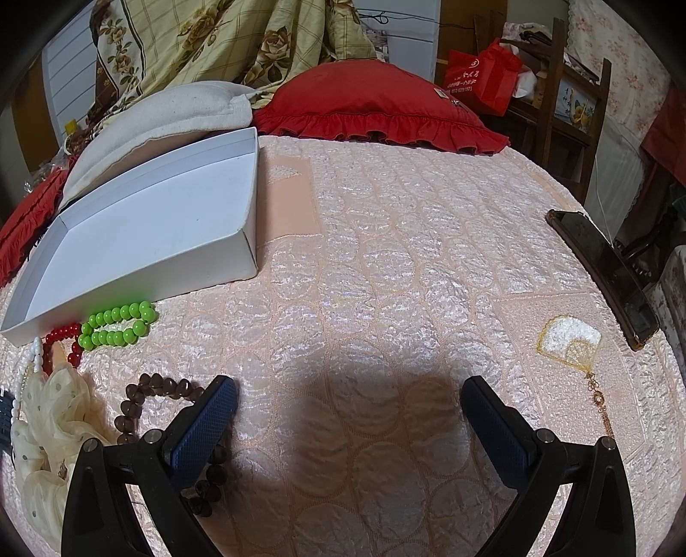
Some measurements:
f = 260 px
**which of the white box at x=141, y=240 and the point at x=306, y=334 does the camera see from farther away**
the white box at x=141, y=240

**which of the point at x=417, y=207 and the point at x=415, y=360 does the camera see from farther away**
the point at x=417, y=207

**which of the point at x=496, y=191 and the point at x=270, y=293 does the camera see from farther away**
the point at x=496, y=191

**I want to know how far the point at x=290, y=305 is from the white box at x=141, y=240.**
16.4 cm

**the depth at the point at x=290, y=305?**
13.8 cm

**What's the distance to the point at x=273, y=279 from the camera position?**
14.9 cm

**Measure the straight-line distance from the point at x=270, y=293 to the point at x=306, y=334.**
3.5 cm

